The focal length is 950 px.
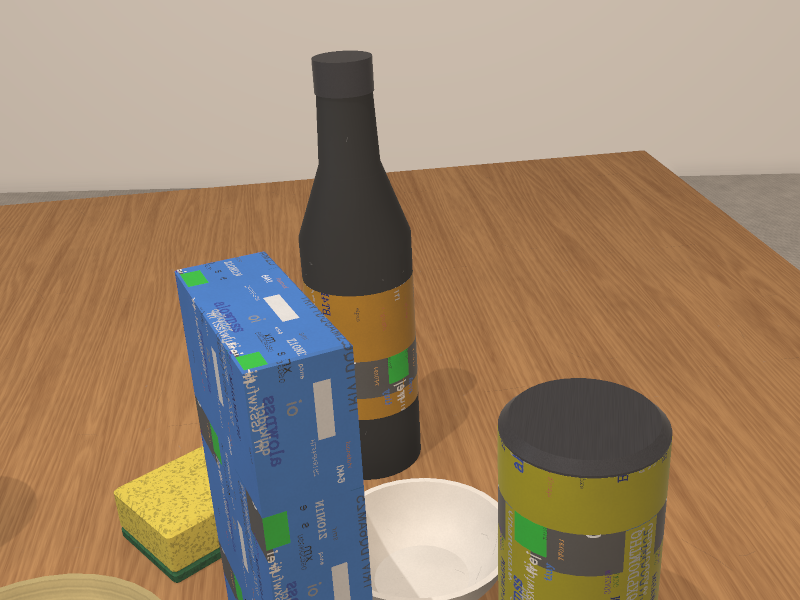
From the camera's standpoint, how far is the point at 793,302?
71.3 cm

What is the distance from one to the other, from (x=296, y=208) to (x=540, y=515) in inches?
25.47

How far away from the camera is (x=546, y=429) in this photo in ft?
1.170

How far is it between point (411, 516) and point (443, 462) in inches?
2.74

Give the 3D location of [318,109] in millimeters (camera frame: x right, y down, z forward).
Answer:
(-40, -94, 470)

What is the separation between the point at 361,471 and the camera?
12.77 inches

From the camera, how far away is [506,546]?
37.6 centimetres

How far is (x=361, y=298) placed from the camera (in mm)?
489

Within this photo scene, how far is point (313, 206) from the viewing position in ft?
1.595

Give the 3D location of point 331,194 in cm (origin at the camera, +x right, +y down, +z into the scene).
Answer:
(-3.4, -5.3, 47.7)

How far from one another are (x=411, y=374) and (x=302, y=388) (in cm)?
22.9

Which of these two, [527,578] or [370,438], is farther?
[370,438]

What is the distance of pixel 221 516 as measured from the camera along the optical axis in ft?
1.302

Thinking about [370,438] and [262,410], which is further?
[370,438]

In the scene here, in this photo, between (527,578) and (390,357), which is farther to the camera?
(390,357)

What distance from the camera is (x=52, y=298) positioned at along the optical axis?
0.785m

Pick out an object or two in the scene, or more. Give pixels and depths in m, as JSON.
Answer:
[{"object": "bottle", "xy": [363, 262], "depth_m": 0.481}]

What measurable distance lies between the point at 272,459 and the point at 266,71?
2658mm
